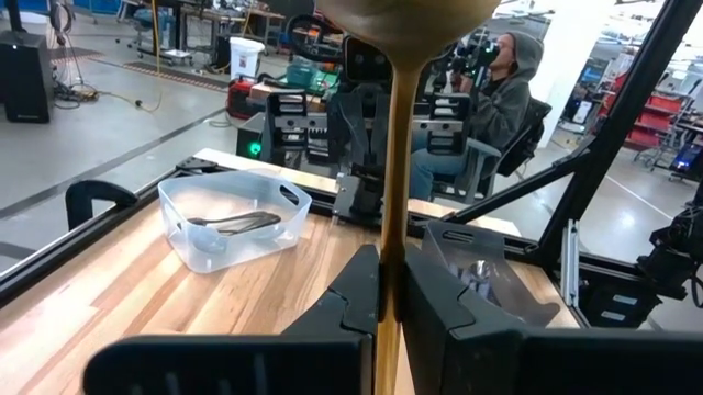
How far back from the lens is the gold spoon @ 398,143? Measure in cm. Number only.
9
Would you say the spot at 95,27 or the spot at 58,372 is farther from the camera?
spot at 95,27
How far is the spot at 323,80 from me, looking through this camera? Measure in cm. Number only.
189
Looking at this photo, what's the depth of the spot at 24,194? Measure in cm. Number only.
198
